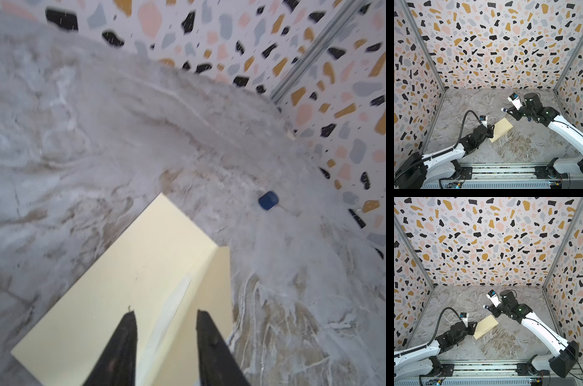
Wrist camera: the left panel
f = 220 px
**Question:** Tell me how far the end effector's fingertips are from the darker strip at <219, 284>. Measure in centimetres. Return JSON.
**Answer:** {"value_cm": 19.5}

